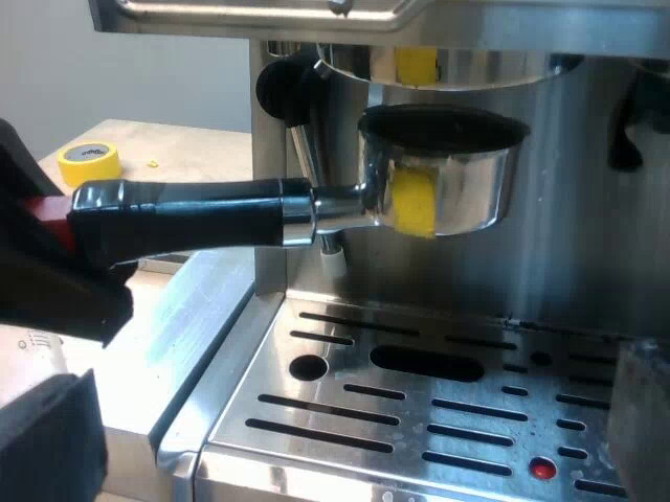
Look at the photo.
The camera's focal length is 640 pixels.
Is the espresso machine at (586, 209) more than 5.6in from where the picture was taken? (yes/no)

Yes.

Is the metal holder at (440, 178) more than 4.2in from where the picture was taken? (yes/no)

Yes.

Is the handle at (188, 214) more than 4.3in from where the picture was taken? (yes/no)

Yes.

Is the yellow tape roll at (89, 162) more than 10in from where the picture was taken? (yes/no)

Yes.

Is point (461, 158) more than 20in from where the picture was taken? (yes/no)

No.

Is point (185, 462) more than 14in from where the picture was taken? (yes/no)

No.

